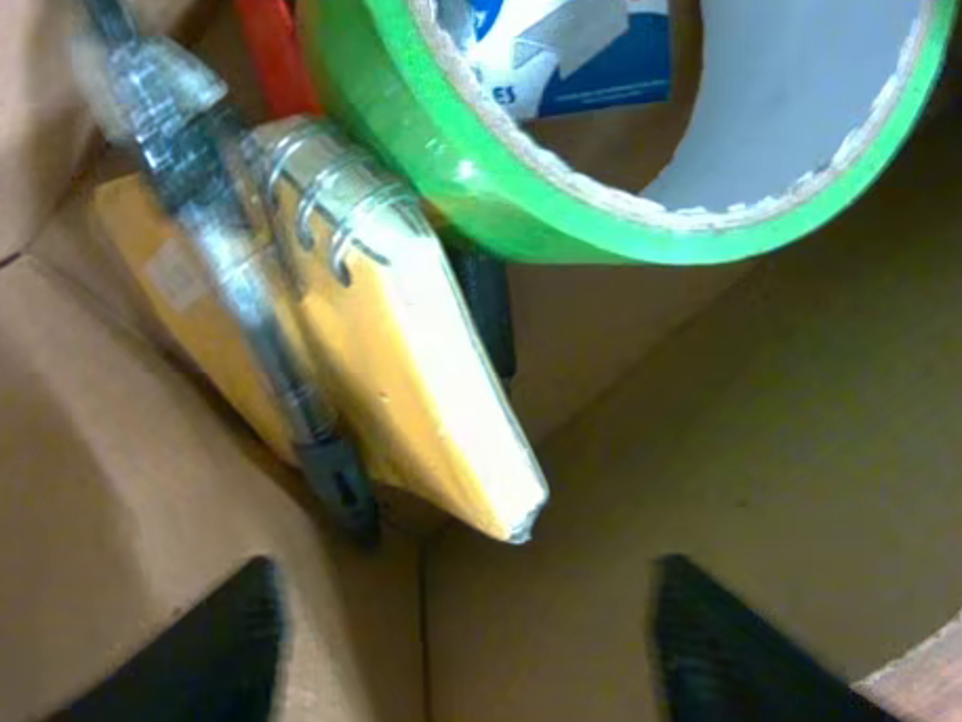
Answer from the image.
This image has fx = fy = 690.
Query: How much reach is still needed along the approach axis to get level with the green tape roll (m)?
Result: 0.036 meters.
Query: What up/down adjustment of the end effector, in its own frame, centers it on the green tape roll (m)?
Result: 0.052 meters up.
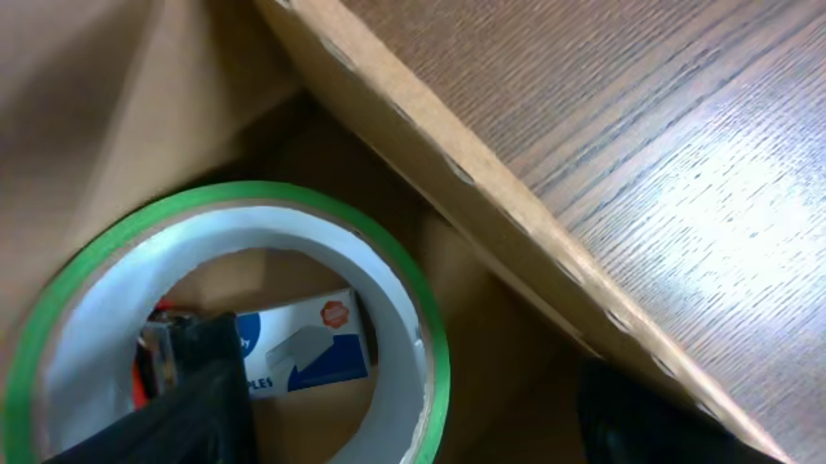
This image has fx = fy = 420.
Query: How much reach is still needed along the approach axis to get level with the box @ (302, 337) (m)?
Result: 0.030 meters.
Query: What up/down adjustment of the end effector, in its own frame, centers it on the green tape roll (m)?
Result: 0.036 meters up.
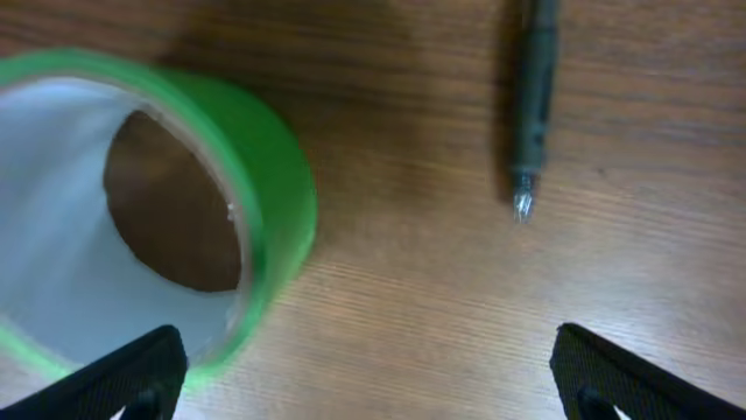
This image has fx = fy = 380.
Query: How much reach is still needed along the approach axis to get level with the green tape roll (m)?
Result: 0.021 meters.
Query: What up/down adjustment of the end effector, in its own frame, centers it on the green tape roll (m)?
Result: 0.060 meters up.
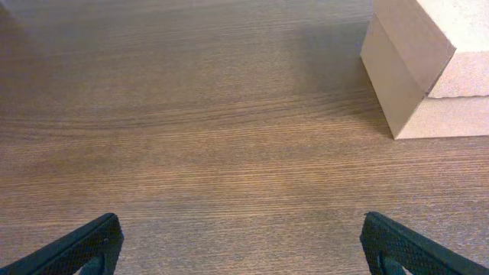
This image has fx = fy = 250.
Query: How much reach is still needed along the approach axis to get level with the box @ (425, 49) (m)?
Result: 0.124 meters.
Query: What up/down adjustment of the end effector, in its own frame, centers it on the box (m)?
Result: 0.051 meters up.
